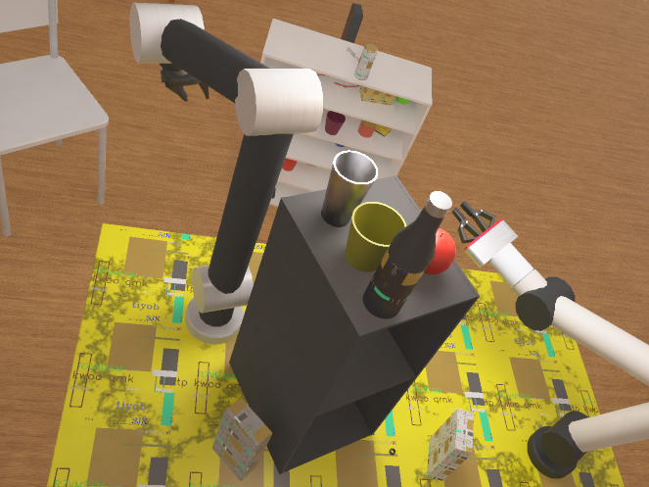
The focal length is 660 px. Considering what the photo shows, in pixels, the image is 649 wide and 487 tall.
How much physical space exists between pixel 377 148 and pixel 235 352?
5.015ft

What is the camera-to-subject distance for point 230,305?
4.631 ft

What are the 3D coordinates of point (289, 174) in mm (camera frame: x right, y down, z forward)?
(-157, -306, 2962)

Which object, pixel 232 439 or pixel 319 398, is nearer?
pixel 319 398

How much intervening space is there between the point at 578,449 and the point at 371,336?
550mm

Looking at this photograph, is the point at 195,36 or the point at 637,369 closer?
the point at 195,36

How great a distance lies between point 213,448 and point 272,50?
159.8 centimetres

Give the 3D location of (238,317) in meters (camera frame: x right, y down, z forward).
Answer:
(-0.197, 0.170, 1.519)

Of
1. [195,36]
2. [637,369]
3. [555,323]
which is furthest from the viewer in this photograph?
[555,323]

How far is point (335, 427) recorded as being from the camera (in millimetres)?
1441

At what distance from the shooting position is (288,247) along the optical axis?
1.089m

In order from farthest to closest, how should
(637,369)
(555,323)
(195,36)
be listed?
1. (555,323)
2. (637,369)
3. (195,36)

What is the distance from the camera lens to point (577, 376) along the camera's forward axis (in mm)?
1715

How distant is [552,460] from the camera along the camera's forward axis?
1471 mm

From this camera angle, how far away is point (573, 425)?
143.5 centimetres

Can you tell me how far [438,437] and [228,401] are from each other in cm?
46.2

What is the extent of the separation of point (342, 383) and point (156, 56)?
66.0cm

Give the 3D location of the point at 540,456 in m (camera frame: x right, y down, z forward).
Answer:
(0.496, 0.488, 1.496)

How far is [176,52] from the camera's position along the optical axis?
1102mm

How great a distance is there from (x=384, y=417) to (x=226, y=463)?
13.20 inches

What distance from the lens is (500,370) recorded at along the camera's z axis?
1662 mm

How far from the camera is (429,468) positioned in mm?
1429

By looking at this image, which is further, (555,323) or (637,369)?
(555,323)
